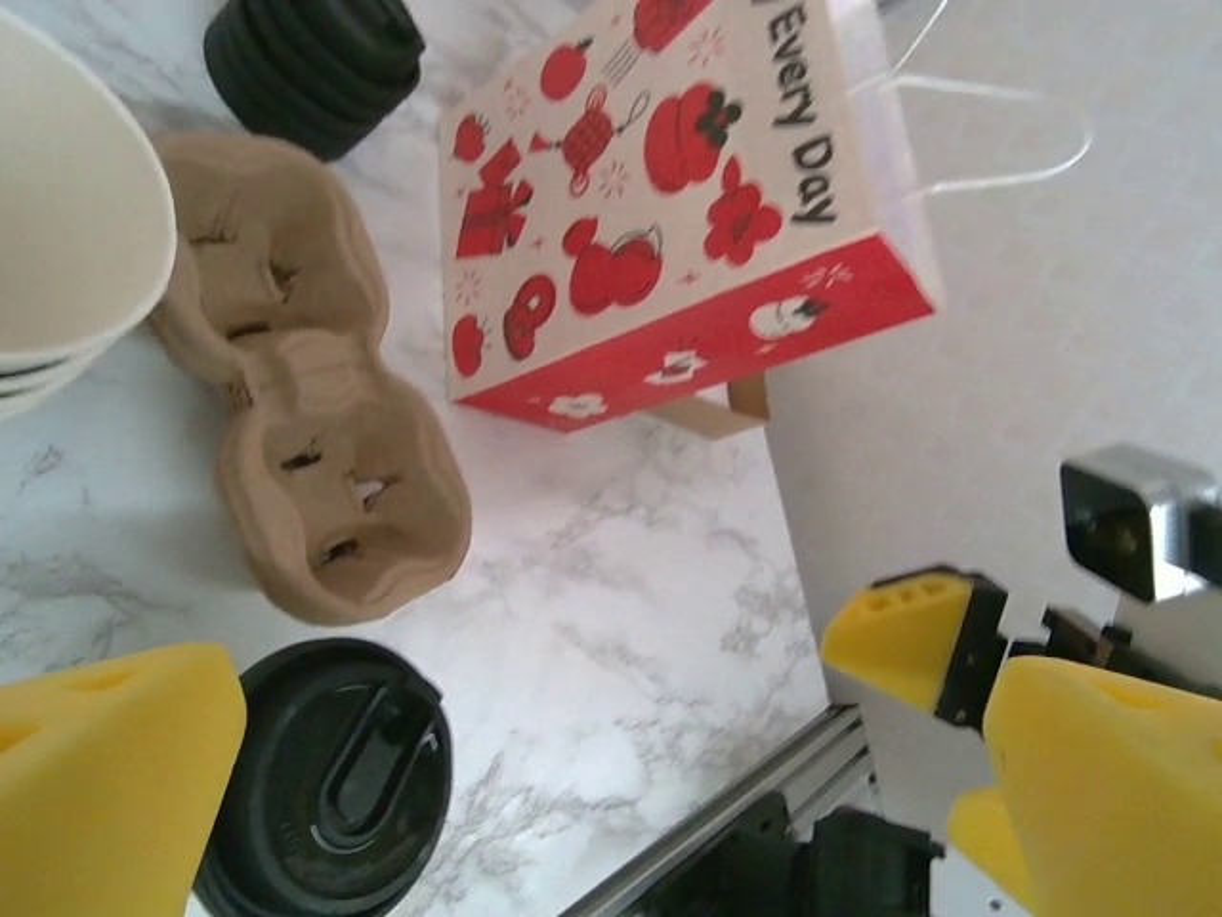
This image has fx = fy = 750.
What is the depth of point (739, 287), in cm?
34.7
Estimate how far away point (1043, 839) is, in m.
0.083
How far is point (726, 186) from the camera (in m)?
0.353
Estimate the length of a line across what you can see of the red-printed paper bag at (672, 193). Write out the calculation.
Actual size ≈ 28.4 cm
Edge pixels: (443, 251), (906, 135)
Size in the image = √((906 - 443)² + (251 - 135)²) = 477 px
